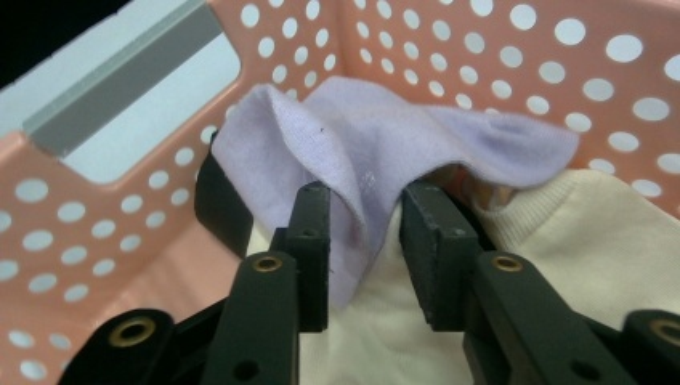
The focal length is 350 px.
[request] Is distance camera to the spot located at (x=121, y=85) smaller than 30 centimeters? Write 1 for yes and 0 for no.
[reply] 1
[request] how far between the spot at (x=34, y=320) and the spot at (x=619, y=217)
Tell me briefly.
[reply] About 21.9 centimeters apart.
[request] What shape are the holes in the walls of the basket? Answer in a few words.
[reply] Round or oval
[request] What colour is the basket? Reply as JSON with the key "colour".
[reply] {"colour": "salmon pink"}
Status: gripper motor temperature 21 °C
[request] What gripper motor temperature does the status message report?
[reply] The gripper motor temperature is reported as 21 °C.
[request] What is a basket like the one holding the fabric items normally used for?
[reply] It is normally used for holding or carrying laundry.
